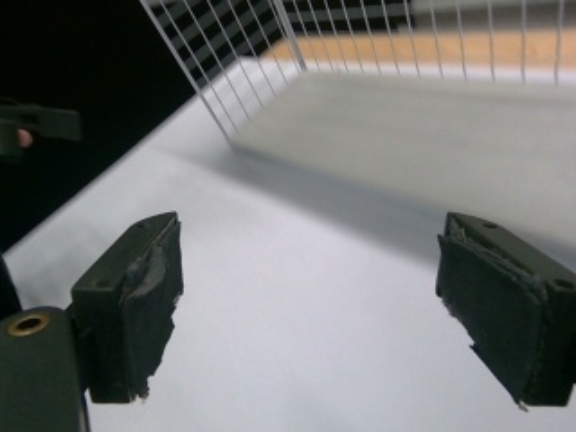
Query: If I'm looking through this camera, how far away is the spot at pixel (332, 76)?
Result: 49.0 centimetres
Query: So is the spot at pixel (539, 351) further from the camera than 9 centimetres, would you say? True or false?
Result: false
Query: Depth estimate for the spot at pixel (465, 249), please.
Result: 8.9 centimetres
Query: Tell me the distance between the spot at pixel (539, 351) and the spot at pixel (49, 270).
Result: 53.1 centimetres
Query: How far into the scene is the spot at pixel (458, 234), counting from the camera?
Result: 9.5 centimetres
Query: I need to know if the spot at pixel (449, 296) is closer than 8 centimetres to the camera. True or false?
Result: false
